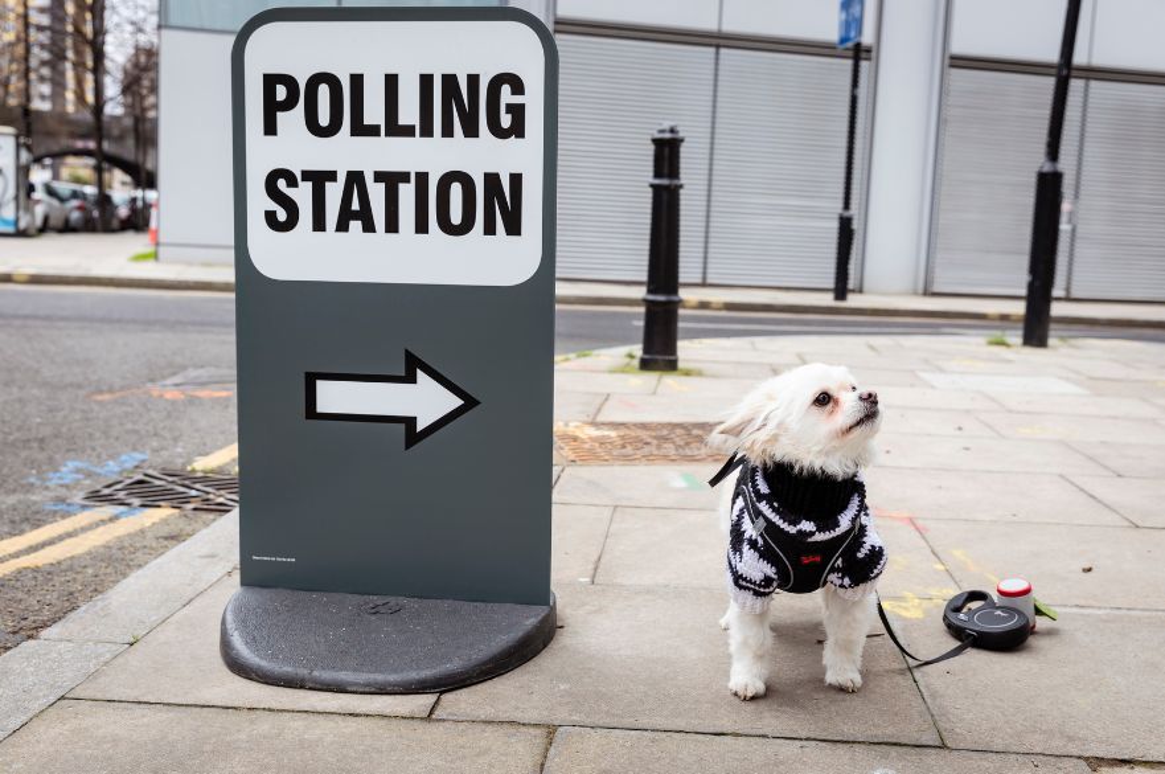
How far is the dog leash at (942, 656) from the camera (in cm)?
334.6
